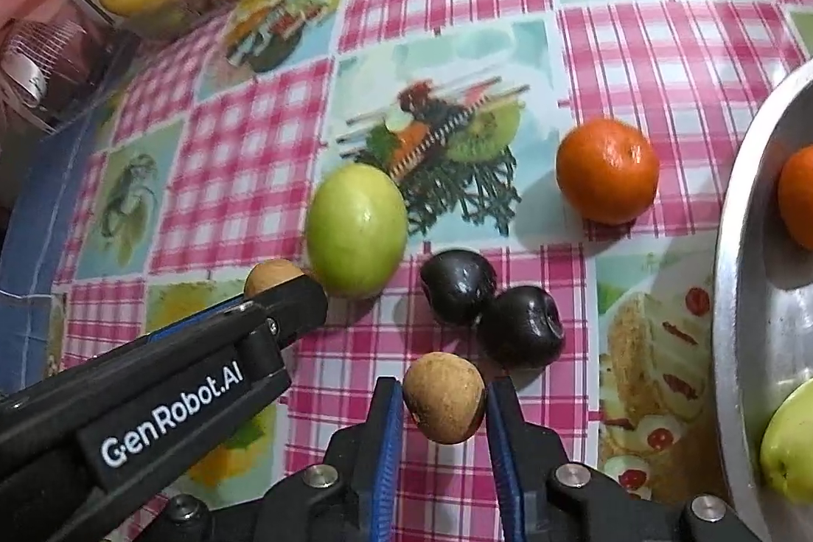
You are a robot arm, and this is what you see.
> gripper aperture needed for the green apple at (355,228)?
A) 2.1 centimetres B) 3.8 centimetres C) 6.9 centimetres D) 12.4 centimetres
B) 3.8 centimetres
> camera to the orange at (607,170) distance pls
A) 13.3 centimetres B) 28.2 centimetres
A) 13.3 centimetres
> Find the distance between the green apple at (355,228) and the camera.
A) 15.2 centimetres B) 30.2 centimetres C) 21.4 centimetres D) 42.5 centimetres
A) 15.2 centimetres
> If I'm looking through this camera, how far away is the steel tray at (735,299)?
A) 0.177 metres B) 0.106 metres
B) 0.106 metres
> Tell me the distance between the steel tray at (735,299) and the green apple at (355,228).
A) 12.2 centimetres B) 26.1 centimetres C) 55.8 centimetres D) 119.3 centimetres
A) 12.2 centimetres
